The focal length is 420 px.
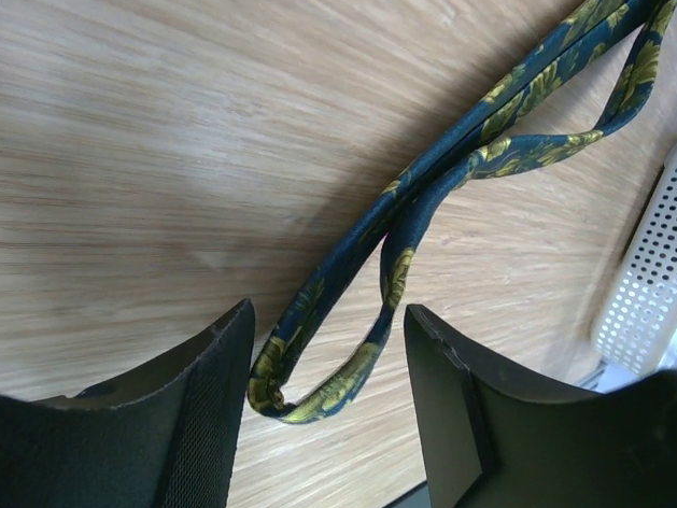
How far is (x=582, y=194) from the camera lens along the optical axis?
1.192ft

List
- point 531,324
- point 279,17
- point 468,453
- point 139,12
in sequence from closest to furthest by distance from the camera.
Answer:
point 468,453 < point 139,12 < point 279,17 < point 531,324

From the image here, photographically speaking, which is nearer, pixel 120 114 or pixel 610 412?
pixel 610 412

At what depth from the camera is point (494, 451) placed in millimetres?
68

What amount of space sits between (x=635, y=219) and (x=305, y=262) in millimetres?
520

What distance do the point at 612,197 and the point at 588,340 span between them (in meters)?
0.260

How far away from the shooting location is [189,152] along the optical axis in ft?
0.411

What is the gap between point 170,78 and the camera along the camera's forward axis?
114 millimetres

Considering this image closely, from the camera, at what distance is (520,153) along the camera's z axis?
20.5 centimetres

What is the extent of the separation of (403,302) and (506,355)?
201 millimetres

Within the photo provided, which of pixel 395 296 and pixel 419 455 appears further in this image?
pixel 419 455

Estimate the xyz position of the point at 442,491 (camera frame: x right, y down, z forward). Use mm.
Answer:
(25, 56, 98)

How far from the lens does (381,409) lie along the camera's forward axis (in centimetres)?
26.2

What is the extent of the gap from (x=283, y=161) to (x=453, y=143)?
0.081 m

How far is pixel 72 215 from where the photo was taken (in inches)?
4.35

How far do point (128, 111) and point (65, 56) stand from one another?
18mm

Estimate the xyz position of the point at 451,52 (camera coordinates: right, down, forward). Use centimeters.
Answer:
(5.0, -8.9, 18.6)

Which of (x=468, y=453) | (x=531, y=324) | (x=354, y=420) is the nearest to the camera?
(x=468, y=453)

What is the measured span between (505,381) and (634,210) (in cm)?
54.4

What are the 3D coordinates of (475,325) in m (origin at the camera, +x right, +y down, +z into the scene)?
(0.101, 0.053, 0.310)

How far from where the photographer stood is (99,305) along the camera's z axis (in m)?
0.123

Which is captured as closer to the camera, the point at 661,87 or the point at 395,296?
the point at 395,296

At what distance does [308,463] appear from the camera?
229 mm
